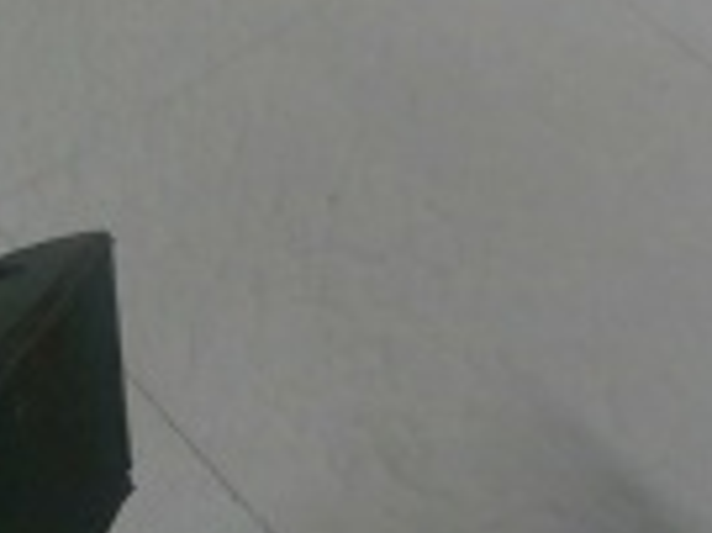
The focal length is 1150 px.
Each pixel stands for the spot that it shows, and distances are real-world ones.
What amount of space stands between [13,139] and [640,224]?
82 mm

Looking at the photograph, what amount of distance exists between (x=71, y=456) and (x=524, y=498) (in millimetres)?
59

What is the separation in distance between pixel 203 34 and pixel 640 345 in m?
0.073

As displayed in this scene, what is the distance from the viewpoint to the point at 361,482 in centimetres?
12.9

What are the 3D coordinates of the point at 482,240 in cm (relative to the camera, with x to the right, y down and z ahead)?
(1.7, -0.3, 14.7)

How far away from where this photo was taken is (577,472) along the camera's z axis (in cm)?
13.1

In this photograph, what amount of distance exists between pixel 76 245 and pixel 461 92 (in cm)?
7.8

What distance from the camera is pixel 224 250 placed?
14.3 cm

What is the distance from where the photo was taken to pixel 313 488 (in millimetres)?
128

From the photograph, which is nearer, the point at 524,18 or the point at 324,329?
the point at 324,329

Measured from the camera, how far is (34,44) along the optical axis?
6.18 inches

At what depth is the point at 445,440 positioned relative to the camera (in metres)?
0.132

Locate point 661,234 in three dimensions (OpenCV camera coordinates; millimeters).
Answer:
(41, -4, 149)

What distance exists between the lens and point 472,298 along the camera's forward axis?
14.2 cm

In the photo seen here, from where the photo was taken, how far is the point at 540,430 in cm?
13.4

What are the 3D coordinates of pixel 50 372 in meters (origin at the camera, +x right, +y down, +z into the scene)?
(-0.021, 0.007, 0.082)

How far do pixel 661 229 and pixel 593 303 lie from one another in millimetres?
16

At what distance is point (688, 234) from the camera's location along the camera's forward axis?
15.0 centimetres

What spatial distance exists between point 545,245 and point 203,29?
57 mm
